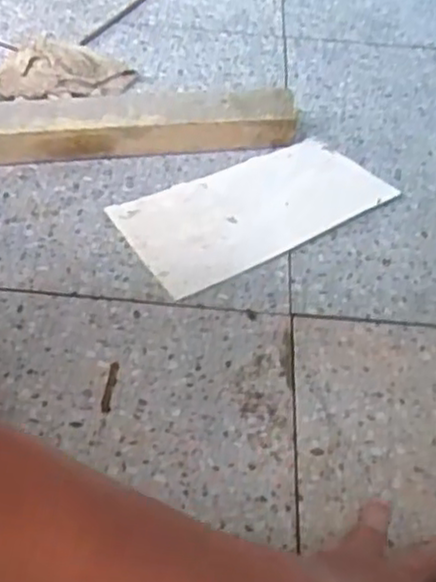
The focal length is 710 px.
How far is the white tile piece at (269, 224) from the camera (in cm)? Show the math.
Opposite edges: (138, 258), (379, 178)
Actual size ≈ 24.1 cm
Size in the image = sqrt((379 - 138)^2 + (258 - 178)^2) = 254 px
Depth = focal length * actual size / size in the image = 710 * 24.1 / 254 = 67.4 cm
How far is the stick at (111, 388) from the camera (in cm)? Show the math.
Opposite edges: (116, 361), (104, 414)
Actual size ≈ 4.0 cm
Size in the image = sqrt((116 - 104)^2 + (414 - 361)^2) = 54 px
Depth = focal length * actual size / size in the image = 710 * 4.0 / 54 = 52.6 cm
